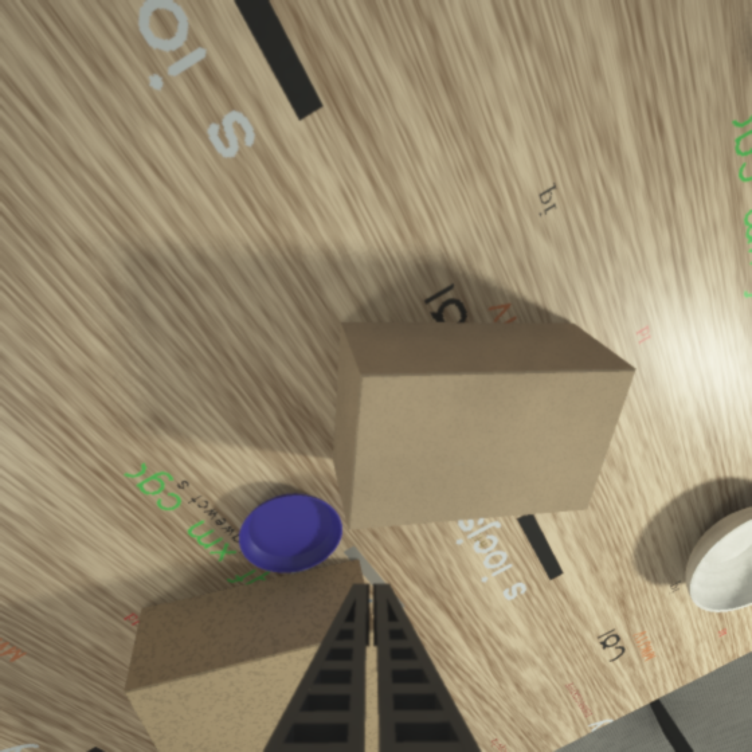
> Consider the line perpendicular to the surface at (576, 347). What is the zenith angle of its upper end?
90°
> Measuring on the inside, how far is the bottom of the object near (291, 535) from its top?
0.7 centimetres
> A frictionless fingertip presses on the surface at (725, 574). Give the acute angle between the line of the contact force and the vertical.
32°
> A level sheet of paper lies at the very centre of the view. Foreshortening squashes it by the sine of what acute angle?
59°
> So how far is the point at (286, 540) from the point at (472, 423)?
13.9 centimetres
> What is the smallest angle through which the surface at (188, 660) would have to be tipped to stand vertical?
0°
